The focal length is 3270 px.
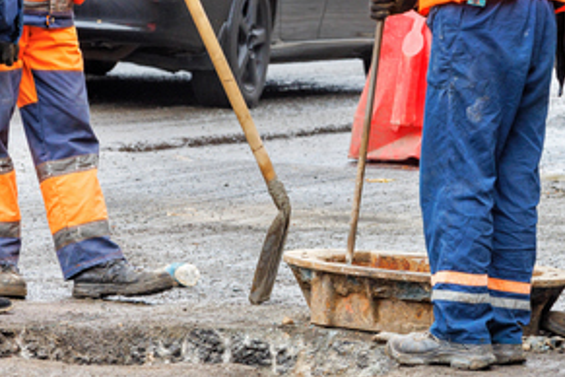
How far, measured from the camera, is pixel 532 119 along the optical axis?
30.5 feet

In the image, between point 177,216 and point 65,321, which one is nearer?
point 65,321

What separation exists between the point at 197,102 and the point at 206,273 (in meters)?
8.86

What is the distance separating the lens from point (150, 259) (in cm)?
1201

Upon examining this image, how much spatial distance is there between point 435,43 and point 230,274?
263 cm

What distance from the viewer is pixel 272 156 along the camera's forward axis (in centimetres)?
1721

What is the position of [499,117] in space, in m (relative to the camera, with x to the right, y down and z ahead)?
(0.60, -0.20, 9.03)

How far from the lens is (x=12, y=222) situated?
1102cm

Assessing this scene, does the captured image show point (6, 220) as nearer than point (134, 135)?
Yes

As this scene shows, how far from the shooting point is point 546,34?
357 inches

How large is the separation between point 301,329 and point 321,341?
199mm

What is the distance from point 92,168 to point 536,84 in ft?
7.67

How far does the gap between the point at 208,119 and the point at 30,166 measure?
10.9 feet

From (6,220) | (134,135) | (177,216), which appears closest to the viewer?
(6,220)

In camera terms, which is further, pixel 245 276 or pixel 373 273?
pixel 245 276

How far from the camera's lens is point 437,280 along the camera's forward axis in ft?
30.1

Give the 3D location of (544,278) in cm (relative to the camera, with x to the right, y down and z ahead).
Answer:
(78, 27, 975)

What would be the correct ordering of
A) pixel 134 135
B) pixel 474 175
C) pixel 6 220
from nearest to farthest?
pixel 474 175
pixel 6 220
pixel 134 135

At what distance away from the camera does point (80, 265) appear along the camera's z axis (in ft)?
35.9

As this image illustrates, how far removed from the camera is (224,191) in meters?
15.0

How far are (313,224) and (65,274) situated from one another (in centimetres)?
266

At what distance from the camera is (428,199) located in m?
9.24

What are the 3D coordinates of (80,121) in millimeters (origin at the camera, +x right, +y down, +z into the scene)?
(-682, -226, 11063)
